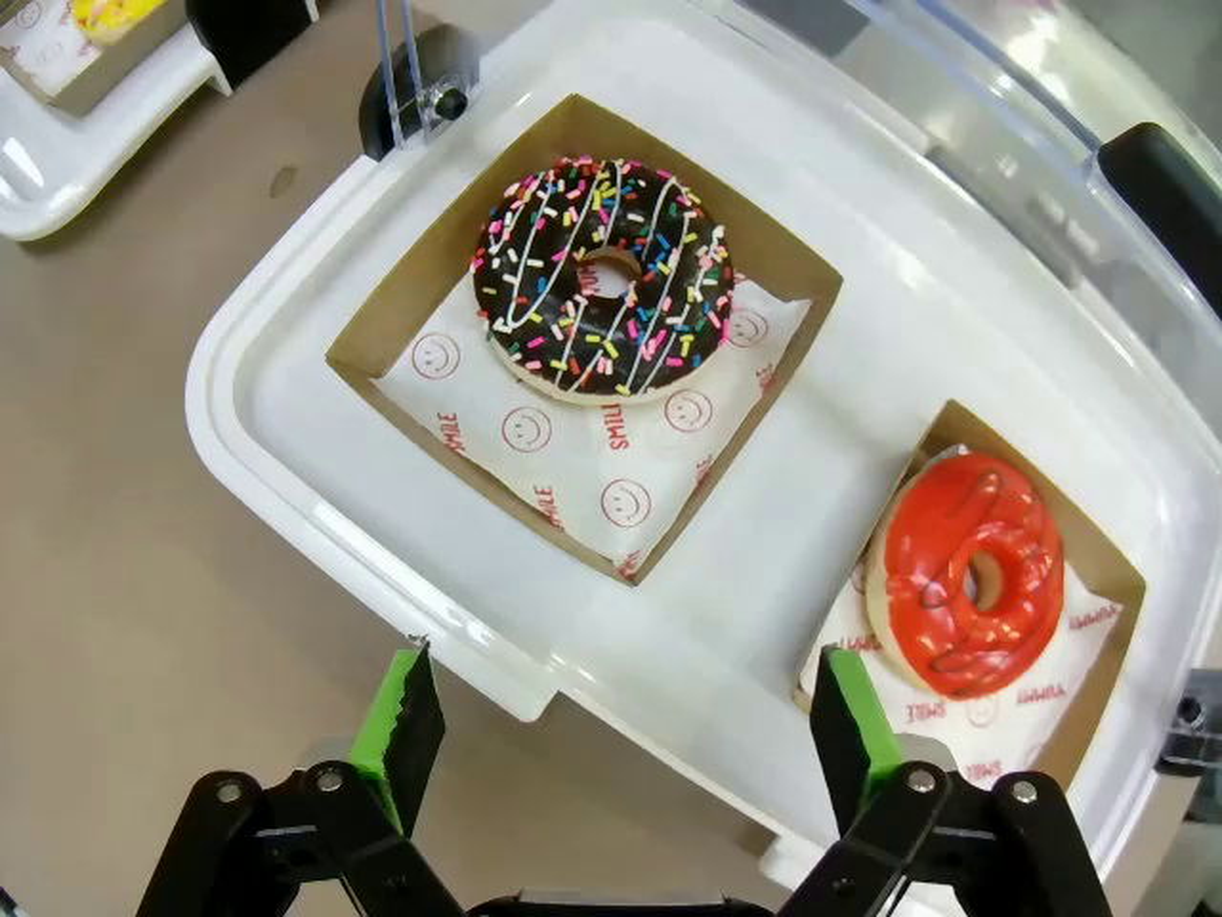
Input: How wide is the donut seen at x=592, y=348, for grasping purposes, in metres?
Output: Roughly 0.088 metres
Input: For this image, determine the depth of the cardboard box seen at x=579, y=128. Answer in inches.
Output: Roughly 9.7 inches
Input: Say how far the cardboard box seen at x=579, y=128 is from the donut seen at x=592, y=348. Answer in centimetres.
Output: Roughly 9.9 centimetres
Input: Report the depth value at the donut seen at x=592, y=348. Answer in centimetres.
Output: Roughly 21.8 centimetres
